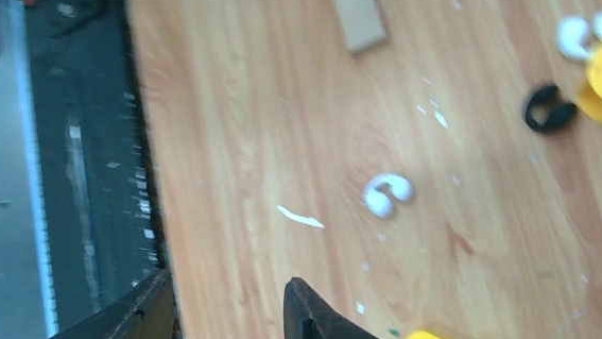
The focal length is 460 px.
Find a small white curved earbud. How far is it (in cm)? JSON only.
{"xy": [572, 33], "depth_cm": 23.7}
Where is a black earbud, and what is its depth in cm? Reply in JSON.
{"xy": [545, 97], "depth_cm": 24.3}
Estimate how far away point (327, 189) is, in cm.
30.4
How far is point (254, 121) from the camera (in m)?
0.332
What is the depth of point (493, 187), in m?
0.259
